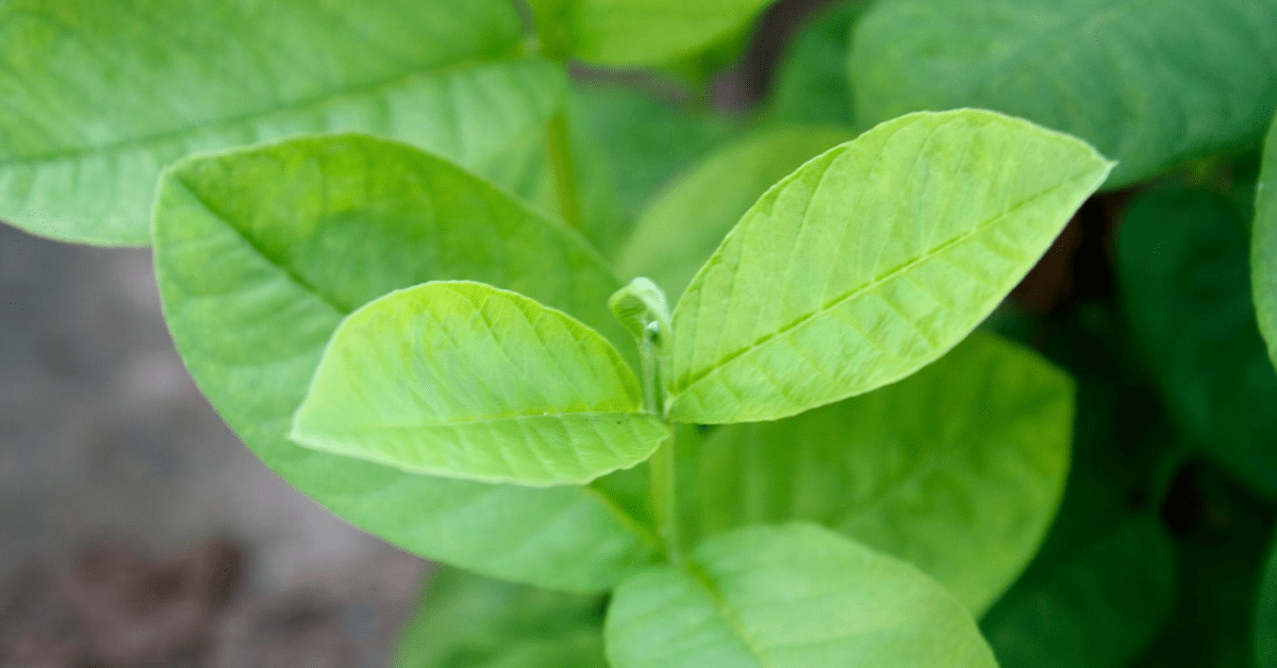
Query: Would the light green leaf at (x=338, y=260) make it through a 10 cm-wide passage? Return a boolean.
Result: True
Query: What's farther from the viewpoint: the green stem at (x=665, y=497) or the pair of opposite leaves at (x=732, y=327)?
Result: The green stem
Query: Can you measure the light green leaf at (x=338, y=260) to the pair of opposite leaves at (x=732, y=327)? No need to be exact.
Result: 5 cm
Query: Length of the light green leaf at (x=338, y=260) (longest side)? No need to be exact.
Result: 8 cm
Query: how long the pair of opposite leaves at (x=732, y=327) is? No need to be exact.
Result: 9 cm
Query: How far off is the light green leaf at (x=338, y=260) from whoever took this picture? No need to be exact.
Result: 17 cm
